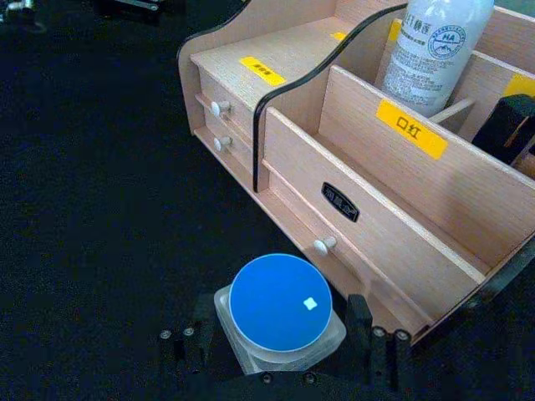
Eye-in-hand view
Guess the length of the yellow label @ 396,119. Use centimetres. 4.9
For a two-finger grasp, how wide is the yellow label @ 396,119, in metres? 0.013
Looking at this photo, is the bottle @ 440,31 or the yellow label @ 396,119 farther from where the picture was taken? yellow label
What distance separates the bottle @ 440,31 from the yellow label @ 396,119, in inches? 2.0
